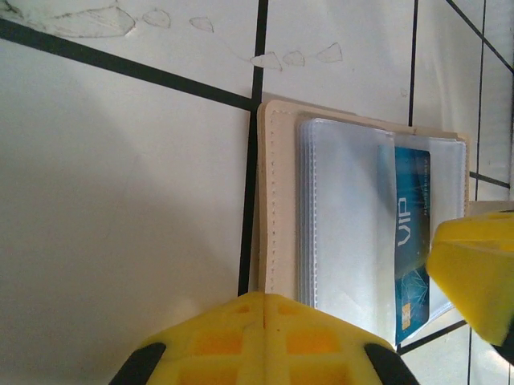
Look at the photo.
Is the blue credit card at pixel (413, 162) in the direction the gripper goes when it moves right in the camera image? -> yes
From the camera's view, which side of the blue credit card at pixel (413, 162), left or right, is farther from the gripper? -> right
